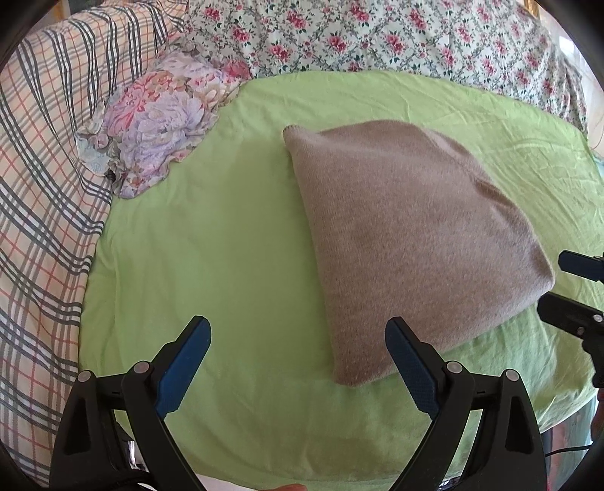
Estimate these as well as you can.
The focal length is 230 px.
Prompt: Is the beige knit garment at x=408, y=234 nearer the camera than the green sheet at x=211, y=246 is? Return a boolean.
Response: true

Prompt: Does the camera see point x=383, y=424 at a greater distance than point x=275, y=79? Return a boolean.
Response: false

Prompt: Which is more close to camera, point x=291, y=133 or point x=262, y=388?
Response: point x=262, y=388

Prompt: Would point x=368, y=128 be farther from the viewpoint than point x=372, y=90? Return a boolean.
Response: false

